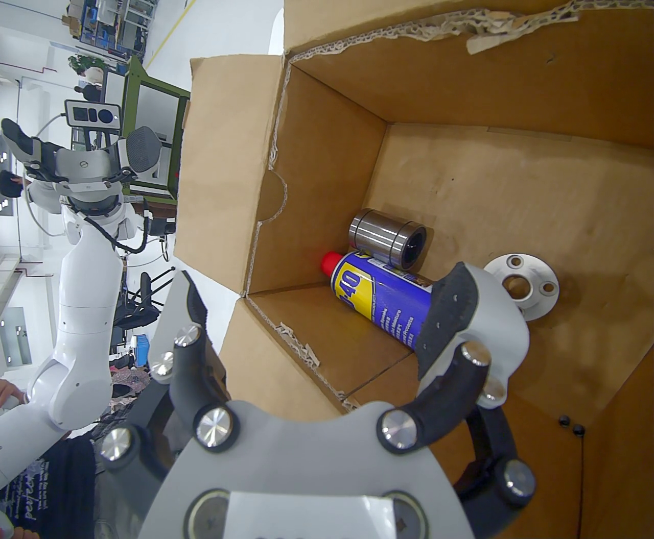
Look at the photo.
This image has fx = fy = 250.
How wide is the steel cylinder from the gripper's point of view? 0.048 m
What's the camera depth reading for the white flange? 0.200 m
Let me know the depth of the spray can. 0.240 m
How far away does the steel cylinder sit from the point where this was shot? 0.249 m
What depth would a depth sensor at the camera report for the open box? 0.254 m
Kindly provide the distance between the steel cylinder seen at (385,237) and the spray can seen at (383,302). 0.066 m
